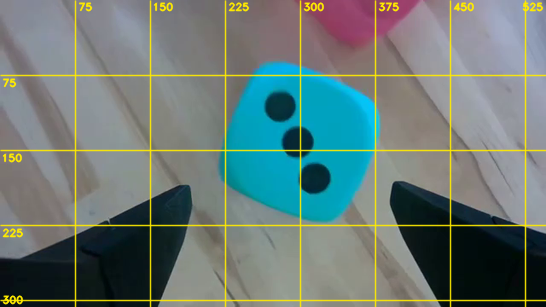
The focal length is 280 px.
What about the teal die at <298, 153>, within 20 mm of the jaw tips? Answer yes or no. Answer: no
